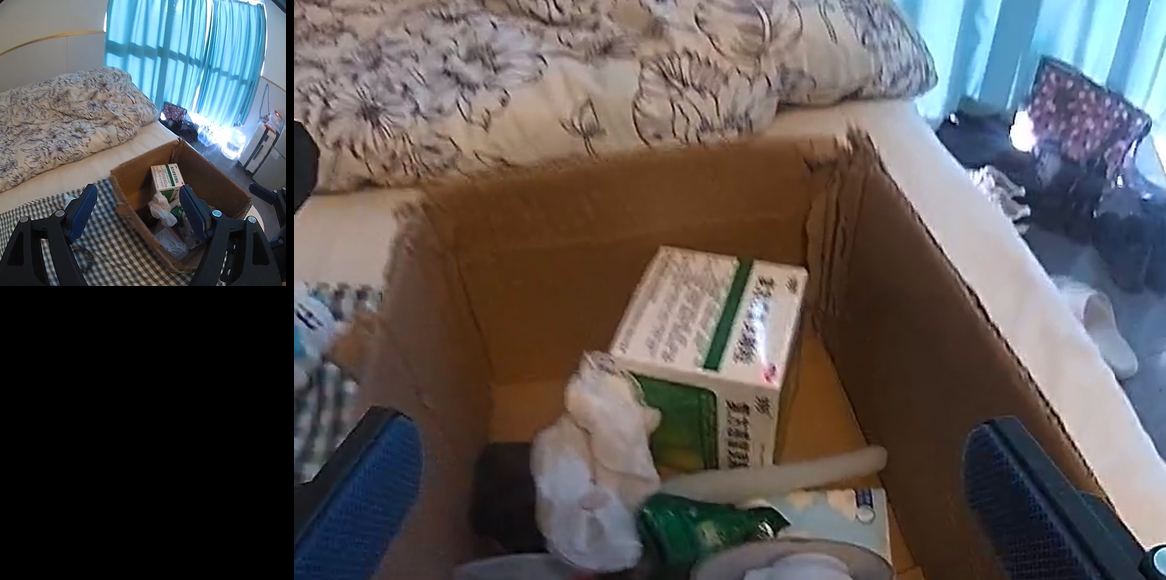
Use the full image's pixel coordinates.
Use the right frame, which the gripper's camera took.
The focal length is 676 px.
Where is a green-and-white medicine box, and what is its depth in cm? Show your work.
Pixel: (710, 337)
Edges: (612, 347), (785, 380)
Apparent span = sqrt((785 - 612)^2 + (380 - 347)^2) = 176 px
Physical span: about 7.8 cm
Distance from the camera = focal length * physical span / apparent span = 676 * 7.8 / 176 = 30.0 cm
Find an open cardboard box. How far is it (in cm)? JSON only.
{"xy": [924, 257], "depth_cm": 27.3}
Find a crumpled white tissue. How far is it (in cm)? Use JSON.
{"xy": [585, 474], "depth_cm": 25.3}
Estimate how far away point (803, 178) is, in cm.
33.6
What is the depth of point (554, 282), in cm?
34.7
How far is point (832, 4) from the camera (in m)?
0.586
